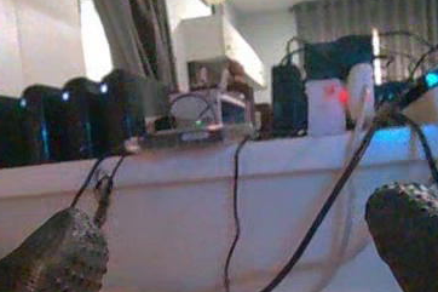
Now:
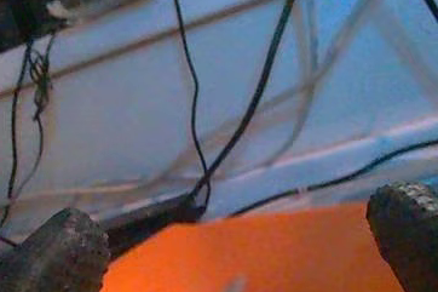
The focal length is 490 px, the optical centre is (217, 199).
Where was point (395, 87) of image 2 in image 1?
hidden
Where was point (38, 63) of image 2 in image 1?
[103, 180]
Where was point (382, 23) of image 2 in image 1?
hidden
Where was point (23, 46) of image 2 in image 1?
[93, 160]
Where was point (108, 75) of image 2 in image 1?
[161, 201]
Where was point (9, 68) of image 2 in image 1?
[76, 174]
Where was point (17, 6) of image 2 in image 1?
[94, 117]
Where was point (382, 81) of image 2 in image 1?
hidden
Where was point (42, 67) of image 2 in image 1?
[107, 186]
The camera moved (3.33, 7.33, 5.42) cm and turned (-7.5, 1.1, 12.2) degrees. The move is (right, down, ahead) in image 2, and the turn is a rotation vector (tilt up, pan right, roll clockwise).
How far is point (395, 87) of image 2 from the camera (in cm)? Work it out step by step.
In image 1: hidden, so can't triangulate
Depth by eye ≈ 47.7 cm
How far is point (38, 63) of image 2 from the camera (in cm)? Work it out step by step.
In image 1: (103, 180)
Lens distortion: small
Without the rotation = (103, 180) rotated by (7.5, -1.1, -12.2) degrees = (84, 141)
Parallax in y = 141 − 63 = 78 px
Pixels from centre = 141 − 199 = -58 px
Depth = (focal length × move down − pixels from centre × move ahead) ÷ parallax = (490 × 7.33 − (-58) × 5.42) ÷ 78 = (3591.7 − (-314.36)) ÷ 78 = 3906.06 ÷ 78 = 50.1 cm
